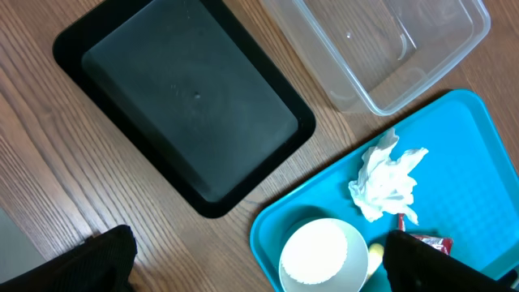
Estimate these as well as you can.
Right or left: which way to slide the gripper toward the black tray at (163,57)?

Left

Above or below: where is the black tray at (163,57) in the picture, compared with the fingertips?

Above

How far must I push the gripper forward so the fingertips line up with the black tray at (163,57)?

11.1 in

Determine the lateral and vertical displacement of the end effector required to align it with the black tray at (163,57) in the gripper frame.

4.9 in to the left; 1.1 in up

